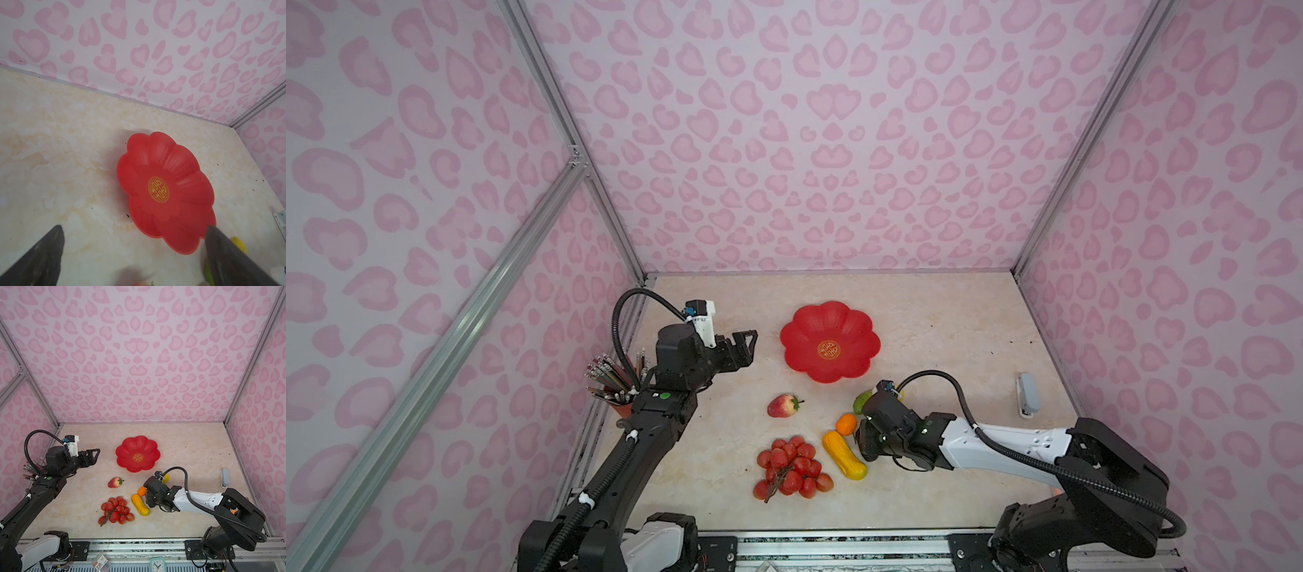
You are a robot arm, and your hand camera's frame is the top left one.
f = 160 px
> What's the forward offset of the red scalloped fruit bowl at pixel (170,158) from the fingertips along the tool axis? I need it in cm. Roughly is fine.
31
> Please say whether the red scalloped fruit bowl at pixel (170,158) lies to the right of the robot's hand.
yes
